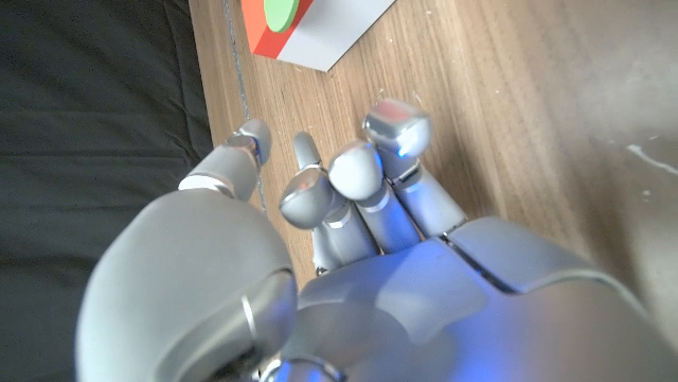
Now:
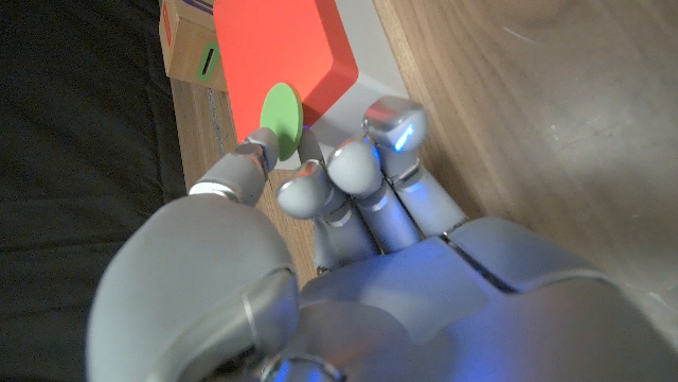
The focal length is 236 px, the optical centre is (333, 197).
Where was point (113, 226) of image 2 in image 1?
[145, 143]
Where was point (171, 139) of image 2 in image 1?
[191, 63]
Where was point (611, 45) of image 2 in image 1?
out of view
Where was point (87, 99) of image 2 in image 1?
[110, 14]
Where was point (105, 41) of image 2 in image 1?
out of view
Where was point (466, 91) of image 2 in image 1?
out of view
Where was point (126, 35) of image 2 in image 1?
out of view
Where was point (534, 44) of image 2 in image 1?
out of view
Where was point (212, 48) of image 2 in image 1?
out of view
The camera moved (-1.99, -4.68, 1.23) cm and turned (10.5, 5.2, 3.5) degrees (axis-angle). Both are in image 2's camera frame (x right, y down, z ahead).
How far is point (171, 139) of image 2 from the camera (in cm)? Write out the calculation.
In image 1: (191, 63)
Lens distortion: small, but non-square pixels can throw off triangulation
Depth by eye: about 64.6 cm
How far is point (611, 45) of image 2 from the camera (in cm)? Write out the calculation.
In image 1: out of view, so can't triangulate
Depth by eye: about 10.6 cm
